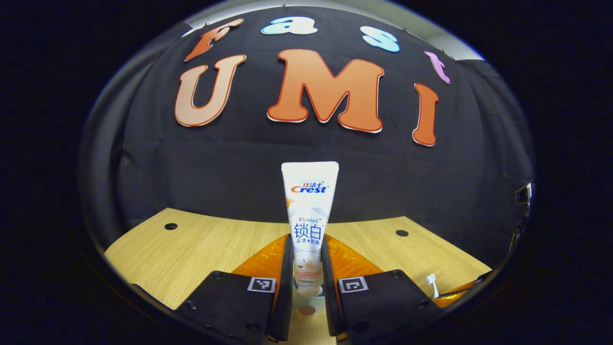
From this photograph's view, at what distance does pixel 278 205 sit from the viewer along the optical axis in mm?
533

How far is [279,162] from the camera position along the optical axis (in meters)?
0.481

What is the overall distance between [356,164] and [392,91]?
362 mm

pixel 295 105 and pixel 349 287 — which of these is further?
pixel 295 105

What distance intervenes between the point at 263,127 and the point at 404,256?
2.144 feet

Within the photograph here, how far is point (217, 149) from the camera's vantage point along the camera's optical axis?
1.481 ft

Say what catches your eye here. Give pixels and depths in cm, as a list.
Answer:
- white toothpaste tube (310, 215): 11.1 cm

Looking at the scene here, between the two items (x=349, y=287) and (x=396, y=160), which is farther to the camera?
(x=396, y=160)

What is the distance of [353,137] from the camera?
0.470 m

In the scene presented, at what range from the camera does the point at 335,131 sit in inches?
18.09

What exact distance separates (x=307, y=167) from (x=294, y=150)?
381 millimetres

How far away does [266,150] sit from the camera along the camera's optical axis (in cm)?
46.6

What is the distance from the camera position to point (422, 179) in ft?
1.776

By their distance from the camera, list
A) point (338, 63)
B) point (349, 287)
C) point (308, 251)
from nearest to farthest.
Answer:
1. point (349, 287)
2. point (308, 251)
3. point (338, 63)

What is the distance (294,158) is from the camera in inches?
18.91

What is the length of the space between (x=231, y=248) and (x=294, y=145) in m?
0.415

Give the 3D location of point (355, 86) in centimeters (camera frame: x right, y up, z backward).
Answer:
(16.6, 33.8, -41.2)

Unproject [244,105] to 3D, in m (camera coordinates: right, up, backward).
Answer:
(-0.194, 0.254, -0.415)
